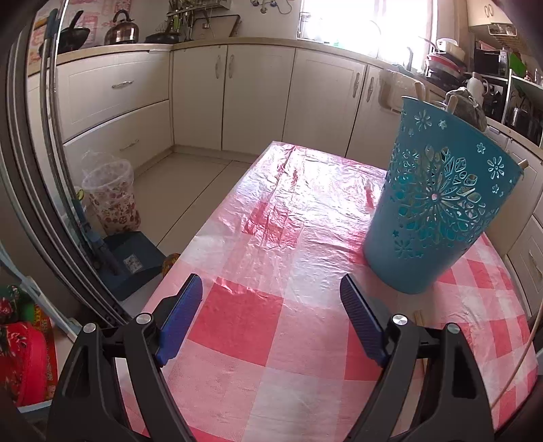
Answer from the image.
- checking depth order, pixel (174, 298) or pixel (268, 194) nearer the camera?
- pixel (174, 298)
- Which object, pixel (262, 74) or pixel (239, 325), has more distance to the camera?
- pixel (262, 74)
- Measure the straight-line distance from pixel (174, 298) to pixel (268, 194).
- 18.7 cm
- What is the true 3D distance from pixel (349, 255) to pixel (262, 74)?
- 107.4 cm
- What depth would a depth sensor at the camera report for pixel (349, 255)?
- 19.8 cm
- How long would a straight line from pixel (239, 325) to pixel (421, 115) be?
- 19.4 cm
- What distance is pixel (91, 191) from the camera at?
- 51.6 cm
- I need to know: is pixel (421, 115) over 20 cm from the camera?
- no
